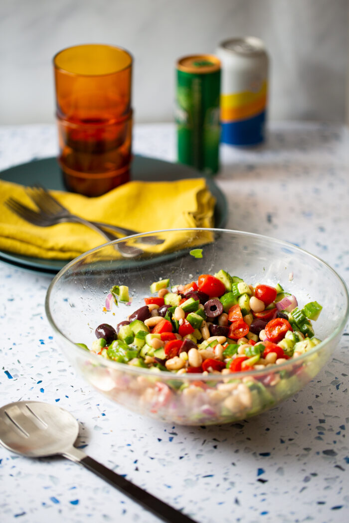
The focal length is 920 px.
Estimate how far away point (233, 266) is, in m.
0.839
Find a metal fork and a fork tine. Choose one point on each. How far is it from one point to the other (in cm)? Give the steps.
Metal fork: at (63, 212), depth ≈ 95.8 cm
Fork tine: at (23, 211), depth ≈ 95.9 cm
Difference in the image plane ≈ 4.2 cm
Depth difference = 95.9 - 95.8 = 0.1 cm
Straight-line distance = √(difference in the image plane² + depth difference²) = √(4.2² + 0.1²) = 4.2 cm
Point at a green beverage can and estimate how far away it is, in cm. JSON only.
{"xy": [199, 112], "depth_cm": 105.4}
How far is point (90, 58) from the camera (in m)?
1.011
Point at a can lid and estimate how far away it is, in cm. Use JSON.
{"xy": [245, 46], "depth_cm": 111.3}
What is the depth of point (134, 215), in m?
0.961
